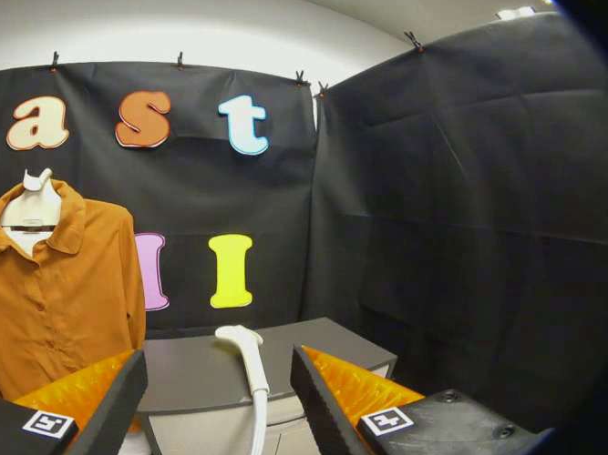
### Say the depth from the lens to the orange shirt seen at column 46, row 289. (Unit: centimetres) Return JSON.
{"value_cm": 40.3}

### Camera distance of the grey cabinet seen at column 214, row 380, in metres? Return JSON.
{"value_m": 0.488}

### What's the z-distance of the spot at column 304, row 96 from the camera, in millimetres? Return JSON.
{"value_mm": 1268}

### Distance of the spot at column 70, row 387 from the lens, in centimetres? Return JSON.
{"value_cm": 7.5}

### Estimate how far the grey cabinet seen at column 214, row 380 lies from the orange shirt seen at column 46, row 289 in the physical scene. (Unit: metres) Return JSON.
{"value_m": 0.397}

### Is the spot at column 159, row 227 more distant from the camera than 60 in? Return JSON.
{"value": false}

